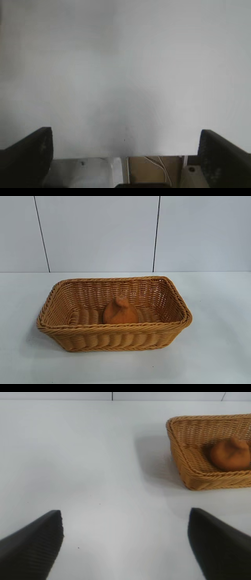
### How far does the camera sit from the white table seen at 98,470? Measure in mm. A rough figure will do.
about 467 mm

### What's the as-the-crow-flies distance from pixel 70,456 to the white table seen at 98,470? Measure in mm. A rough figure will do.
about 81 mm

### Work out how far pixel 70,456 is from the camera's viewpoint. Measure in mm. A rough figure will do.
about 489 mm

